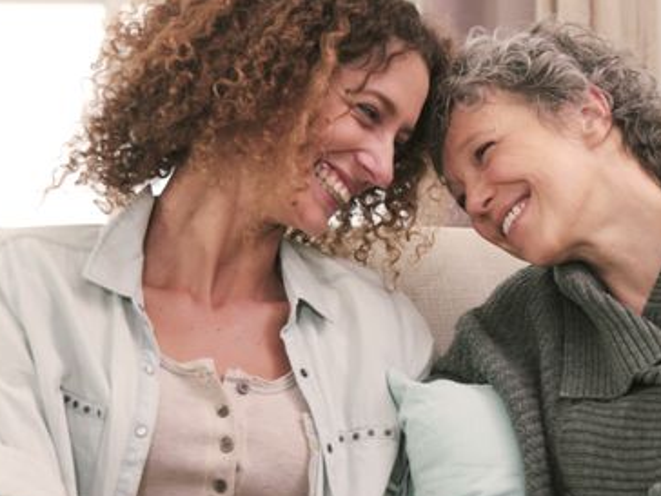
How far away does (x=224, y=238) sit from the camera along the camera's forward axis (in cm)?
180

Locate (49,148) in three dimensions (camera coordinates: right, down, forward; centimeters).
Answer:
(-63, -22, 316)

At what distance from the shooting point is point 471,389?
172 cm

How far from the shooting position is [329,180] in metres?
1.74

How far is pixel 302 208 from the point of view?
1.72m

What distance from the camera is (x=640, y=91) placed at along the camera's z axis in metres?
1.78

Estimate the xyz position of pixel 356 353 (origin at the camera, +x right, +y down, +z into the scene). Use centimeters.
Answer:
(3, 14, 181)

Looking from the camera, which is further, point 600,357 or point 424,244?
point 424,244

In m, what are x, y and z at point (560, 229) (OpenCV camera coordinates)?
(0.28, -0.02, 1.67)

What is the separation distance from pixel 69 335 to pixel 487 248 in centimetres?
69

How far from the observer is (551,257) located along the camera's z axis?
1.69 m

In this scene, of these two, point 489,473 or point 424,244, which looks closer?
point 489,473

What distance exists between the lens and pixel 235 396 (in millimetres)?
1672

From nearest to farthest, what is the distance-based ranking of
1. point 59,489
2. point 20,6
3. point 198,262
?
point 59,489 → point 198,262 → point 20,6

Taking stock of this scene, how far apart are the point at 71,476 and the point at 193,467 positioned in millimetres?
139

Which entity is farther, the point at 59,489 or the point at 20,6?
the point at 20,6

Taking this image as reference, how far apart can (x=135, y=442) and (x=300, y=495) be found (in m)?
0.22

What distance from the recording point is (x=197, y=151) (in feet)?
5.75

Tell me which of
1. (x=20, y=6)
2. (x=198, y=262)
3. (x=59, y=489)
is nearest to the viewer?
(x=59, y=489)

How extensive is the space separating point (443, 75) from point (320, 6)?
0.20 m

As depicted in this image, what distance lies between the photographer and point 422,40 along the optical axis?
1.77 metres

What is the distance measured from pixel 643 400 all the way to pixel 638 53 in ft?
4.55

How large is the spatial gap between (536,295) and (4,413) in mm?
680
